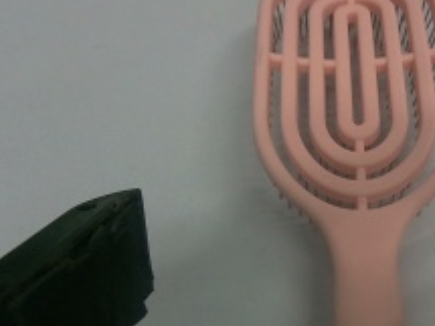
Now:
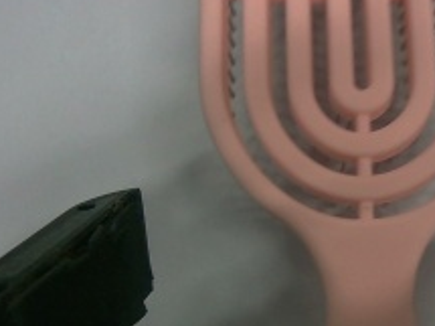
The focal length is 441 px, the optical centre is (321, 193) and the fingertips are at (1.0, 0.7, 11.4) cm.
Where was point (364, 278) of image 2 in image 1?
[361, 252]
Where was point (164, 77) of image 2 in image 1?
[224, 126]
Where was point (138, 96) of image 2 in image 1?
[201, 142]
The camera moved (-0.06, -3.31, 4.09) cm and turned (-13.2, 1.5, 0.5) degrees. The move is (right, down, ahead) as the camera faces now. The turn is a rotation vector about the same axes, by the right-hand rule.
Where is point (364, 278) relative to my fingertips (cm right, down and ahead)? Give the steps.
In image 1: (361, 252)
Lens distortion: small
Without the rotation = (361, 252) rotated by (13.2, -1.5, -0.5) degrees = (349, 150)
Parallax in y = 150 - 278 = -128 px
Pixels from centre = 150 - 193 = -43 px
Depth = (focal length * move down - pixels from centre * move ahead) / parallax = (441 * (-3.31) - (-43) * 4.09) / (-128) = (-1459.71 - (-175.87)) / (-128) = -1283.84 / (-128) = 10.0 cm
Right of the camera = (x - centre x) * depth / focal length = (364 - 321) * 10.0 / 441 = 1.0 cm
Down from the camera = (y - centre y) * depth / focal length = (278 - 193) * 10.0 / 441 = 1.9 cm
From the fingertips = (right, down, depth) - fingertips = (1.0, 1.9, 10.0) - (1.0, 0.7, 11.4) = (0.0, 1.2, -1.4) cm
Between the fingers? yes
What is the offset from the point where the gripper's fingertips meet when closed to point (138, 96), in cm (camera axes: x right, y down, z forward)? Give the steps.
In image 1: (201, 142)
Lens distortion: small
Without the rotation = (201, 142) rotated by (13.2, -1.5, -0.5) degrees = (180, 35)
Parallax in y = 35 - 96 = -61 px
Pixels from centre = 35 - 193 = -158 px
Depth = (focal length * move down - pixels from centre * move ahead) / parallax = (441 * (-3.31) - (-158) * 4.09) / (-61) = (-1459.71 - (-646.22)) / (-61) = -813.49 / (-61) = 13.3 cm
Right of the camera = (x - centre x) * depth / focal length = (138 - 321) * 13.3 / 441 = -5.5 cm
Down from the camera = (y - centre y) * depth / focal length = (96 - 193) * 13.3 / 441 = -2.9 cm
From the fingertips = (right, down, depth) - fingertips = (-5.5, -2.9, 13.3) - (1.0, 0.7, 11.4) = (-6.5, -3.6, 1.9) cm
Between the fingers? no
